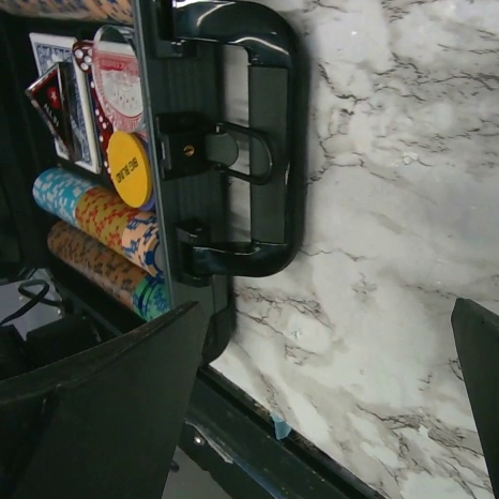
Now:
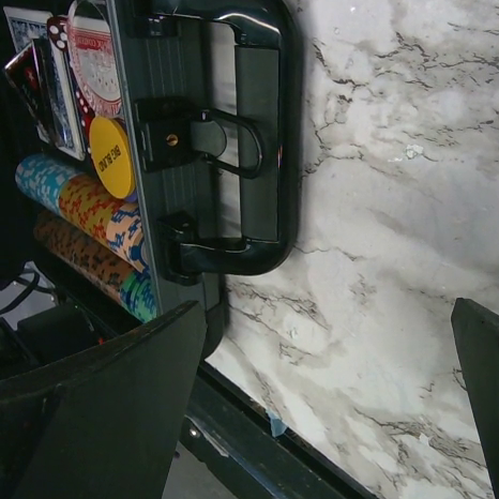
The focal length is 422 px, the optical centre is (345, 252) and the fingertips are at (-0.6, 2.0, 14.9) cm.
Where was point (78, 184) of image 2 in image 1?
[95, 195]
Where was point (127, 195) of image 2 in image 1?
[143, 204]
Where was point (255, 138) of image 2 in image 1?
[265, 148]
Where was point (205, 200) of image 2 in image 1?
[216, 208]
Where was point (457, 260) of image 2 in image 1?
[451, 256]
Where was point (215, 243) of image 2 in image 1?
[226, 247]
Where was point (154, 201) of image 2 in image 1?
[170, 207]
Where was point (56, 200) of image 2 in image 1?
[72, 211]
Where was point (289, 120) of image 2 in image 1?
[296, 132]
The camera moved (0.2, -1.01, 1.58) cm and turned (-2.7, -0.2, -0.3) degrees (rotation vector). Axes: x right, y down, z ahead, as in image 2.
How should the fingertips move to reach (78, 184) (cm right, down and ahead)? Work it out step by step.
In image 1: (95, 195)
Lens distortion: small
With the camera's turn undone = (95, 195) rotated by (2.7, 0.2, 0.3) degrees = (95, 173)
Shift in x = 95 - 78 = 17 px
Pixels from centre = 95 - 345 = -250 px
Depth = (focal length * move right - pixels from centre * move ahead) / shift = (422 * 0.2 - (-250) * 1.58) / 17 = (84.4 - (-395)) / 17 = 479.4 / 17 = 28.2 cm
Right of the camera ~ -18.1 cm
Down from the camera ~ -4.6 cm
Offset = (right, down, depth) - fingertips = (-18.1, -4.6, 28.2) - (-0.6, 2.0, 14.9) = (-17.5, -6.6, 13.3) cm
Between the fingers? no
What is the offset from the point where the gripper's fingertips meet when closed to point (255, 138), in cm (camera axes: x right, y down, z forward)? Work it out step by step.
In image 1: (265, 148)
Lens distortion: small
With the camera's turn undone = (265, 148) rotated by (2.7, 0.2, 0.3) degrees = (266, 126)
Shift in y = 126 - 138 = -12 px
Pixels from centre = 126 - 252 = -126 px
Depth = (focal length * move down - pixels from centre * move ahead) / shift = (422 * (-1.01) - (-126) * 1.58) / (-12) = (-426.22 - (-199.08)) / (-12) = -227.14 / (-12) = 18.9 cm
Right of the camera = (x - centre x) * depth / focal length = (255 - 345) * 18.9 / 422 = -4.0 cm
Down from the camera = (y - centre y) * depth / focal length = (138 - 252) * 18.9 / 422 = -5.1 cm
Offset = (right, down, depth) - fingertips = (-4.0, -5.1, 18.9) - (-0.6, 2.0, 14.9) = (-3.4, -7.1, 4.0) cm
Between the fingers? no
